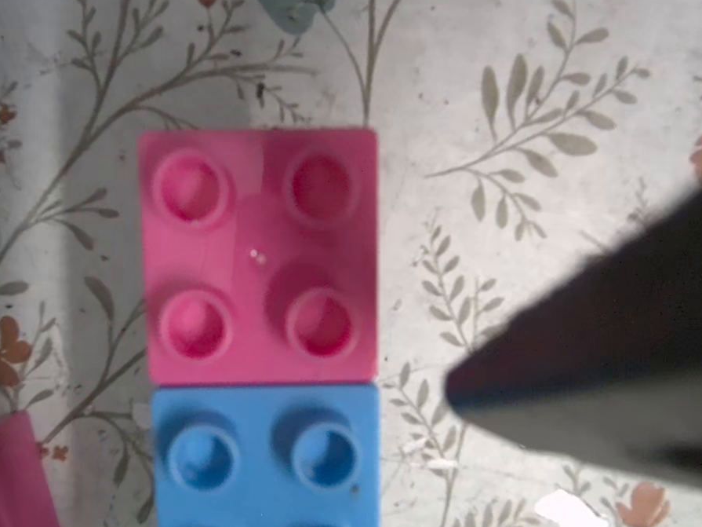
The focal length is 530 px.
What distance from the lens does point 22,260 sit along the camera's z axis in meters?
0.121

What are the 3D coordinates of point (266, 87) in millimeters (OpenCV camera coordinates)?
(-21, -38, 127)

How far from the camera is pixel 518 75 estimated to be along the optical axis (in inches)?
5.26

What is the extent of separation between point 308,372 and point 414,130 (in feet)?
0.253

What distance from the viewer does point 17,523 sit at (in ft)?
0.345

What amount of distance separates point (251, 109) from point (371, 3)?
3.6 cm

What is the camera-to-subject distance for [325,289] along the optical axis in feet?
0.223

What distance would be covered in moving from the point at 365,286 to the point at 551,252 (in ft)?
0.260

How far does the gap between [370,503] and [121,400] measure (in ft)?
0.260

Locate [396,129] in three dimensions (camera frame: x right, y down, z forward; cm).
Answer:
(1.0, -2.9, 13.1)

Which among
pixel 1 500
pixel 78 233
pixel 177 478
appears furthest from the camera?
pixel 78 233

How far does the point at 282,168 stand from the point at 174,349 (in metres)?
0.026

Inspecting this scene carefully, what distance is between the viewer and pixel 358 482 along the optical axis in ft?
0.234

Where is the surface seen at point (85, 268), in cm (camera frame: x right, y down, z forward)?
(-6.5, 0.1, 12.3)

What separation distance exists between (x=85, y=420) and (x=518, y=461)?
0.109 meters

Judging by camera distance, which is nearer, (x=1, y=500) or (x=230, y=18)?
(x=1, y=500)

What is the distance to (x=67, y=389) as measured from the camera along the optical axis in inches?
4.80

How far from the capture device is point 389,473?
0.130 metres

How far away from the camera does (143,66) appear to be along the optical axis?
0.408 feet

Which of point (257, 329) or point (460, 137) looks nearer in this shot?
point (257, 329)

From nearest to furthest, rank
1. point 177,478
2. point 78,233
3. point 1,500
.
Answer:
point 177,478, point 1,500, point 78,233

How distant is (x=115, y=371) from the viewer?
12.3 centimetres

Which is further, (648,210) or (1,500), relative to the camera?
(648,210)
